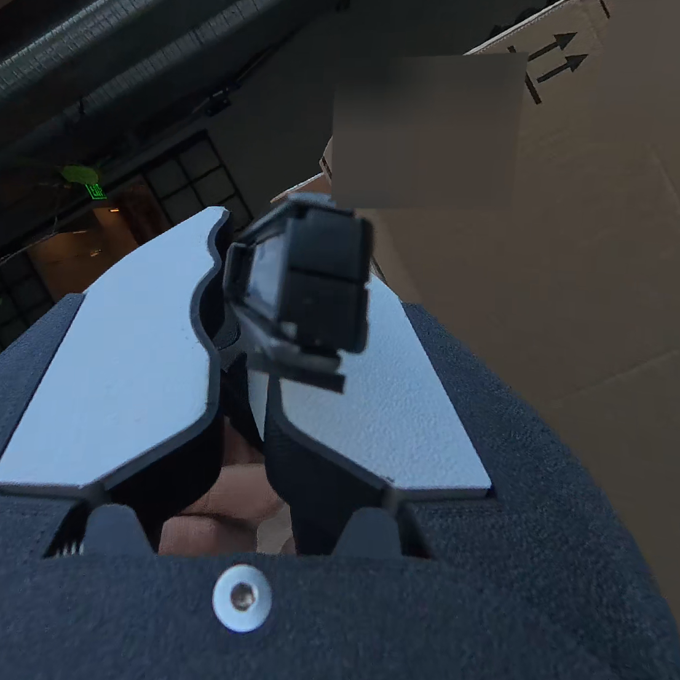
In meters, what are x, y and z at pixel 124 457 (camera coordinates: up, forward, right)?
(-0.015, 0.065, -0.029)

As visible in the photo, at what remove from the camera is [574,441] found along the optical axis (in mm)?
376

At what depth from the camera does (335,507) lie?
7.5 cm

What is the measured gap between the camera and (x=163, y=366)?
7.7cm

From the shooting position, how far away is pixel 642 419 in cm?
37.1

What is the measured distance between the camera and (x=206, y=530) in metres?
0.203

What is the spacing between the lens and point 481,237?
331mm

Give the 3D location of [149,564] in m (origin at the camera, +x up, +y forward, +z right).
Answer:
(-0.023, 0.053, -0.020)

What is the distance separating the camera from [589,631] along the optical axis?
0.062 metres

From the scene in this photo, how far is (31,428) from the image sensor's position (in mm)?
65

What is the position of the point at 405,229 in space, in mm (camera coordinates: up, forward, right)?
(75, 329, 39)

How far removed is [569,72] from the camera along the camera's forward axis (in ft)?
0.994
